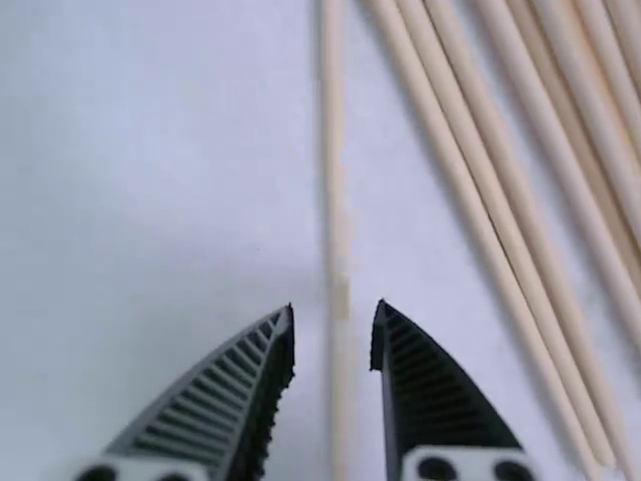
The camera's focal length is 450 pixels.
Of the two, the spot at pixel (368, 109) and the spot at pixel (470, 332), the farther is the spot at pixel (470, 332).
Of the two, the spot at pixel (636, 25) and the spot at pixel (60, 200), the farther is the spot at pixel (60, 200).
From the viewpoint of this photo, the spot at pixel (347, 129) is 13.9 cm away.
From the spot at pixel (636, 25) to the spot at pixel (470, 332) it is 10.7 cm.
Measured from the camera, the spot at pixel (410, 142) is 14.1 cm away.
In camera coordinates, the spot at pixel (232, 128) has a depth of 14.0 cm.
